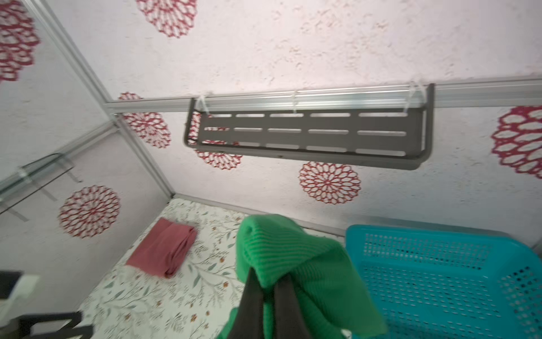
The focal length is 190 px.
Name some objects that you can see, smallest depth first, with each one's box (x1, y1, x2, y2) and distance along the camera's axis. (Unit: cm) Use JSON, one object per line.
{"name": "teal plastic basket", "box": [346, 225, 542, 339], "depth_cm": 44.9}
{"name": "red folded cloth", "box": [126, 218, 197, 278], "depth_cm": 65.8}

